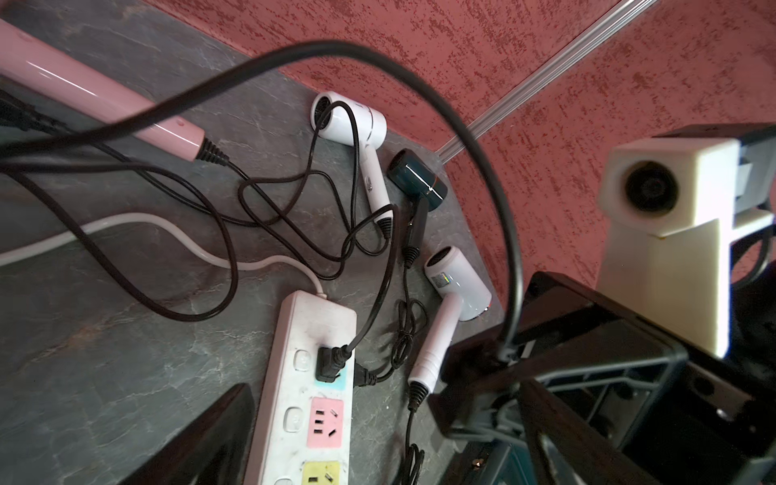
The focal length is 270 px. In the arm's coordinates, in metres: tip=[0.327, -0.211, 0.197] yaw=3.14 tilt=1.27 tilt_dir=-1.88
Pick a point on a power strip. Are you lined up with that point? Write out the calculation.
Power strip: at (300, 448)
Spot straight below the gripper: (208, 436)
Gap right in the picture ≈ 0.060 m
Gap up in the picture ≈ -0.006 m
Picture right, in the arm's axes = (cos(yaw), sin(yaw)) = (cos(3.14), sin(3.14)) = (-1.000, 0.002)
Picture up, in the arm's axes = (-sin(yaw), cos(yaw)) = (-0.002, -1.000)
Move = gap right × picture right + gap up × picture up = 0.060 × (-1.000, 0.002) + (-0.006) × (-0.002, -1.000) = (-0.060, 0.006) m
New position = tip + move = (0.327, -0.211) + (-0.060, 0.006) = (0.267, -0.205) m
Length of the move = √((-0.060)² + 0.006²) = 0.060 m
Lined up (within 0.02 m)? 0.060 ≥ 0.02, so no
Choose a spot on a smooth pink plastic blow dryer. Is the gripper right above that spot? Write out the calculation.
Smooth pink plastic blow dryer: at (74, 88)
Spot straight below the gripper: (208, 436)
Gap right in the picture ≈ -0.174 m
Gap up in the picture ≈ 0.187 m
Picture right, in the arm's axes = (cos(yaw), sin(yaw)) = (cos(3.14), sin(3.14)) = (-1.000, 0.002)
Picture up, in the arm's axes = (-sin(yaw), cos(yaw)) = (-0.002, -1.000)
Move = gap right × picture right + gap up × picture up = -0.174 × (-1.000, 0.002) + 0.187 × (-0.002, -1.000) = (0.174, -0.187) m
New position = tip + move = (0.327, -0.211) + (0.174, -0.187) = (0.501, -0.398) m
Length of the move = √(0.174² + (-0.187)²) = 0.255 m
Lined up (within 0.02 m)? 0.255 ≥ 0.02, so no
